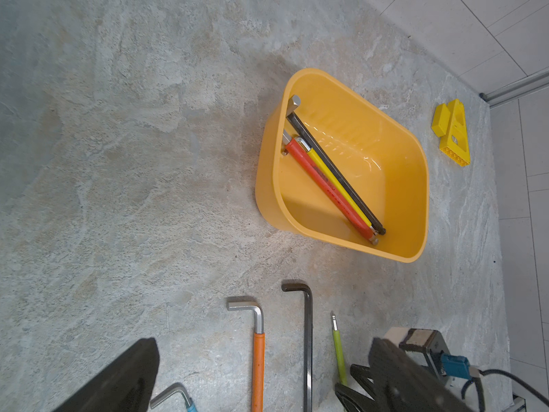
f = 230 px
Judging by eye, pixel column 42, row 285 is sixteen centimetres from the camera.
From the lens, pixel column 497, row 296 is about fifty-seven centimetres away.
In this photo, of pixel column 388, row 17 and pixel column 331, row 45, the one closer to the camera is pixel column 331, row 45.
Pixel column 384, row 377 is at a depth of eight centimetres.
Pixel column 145, row 155 sits twenty-one centimetres from the camera.
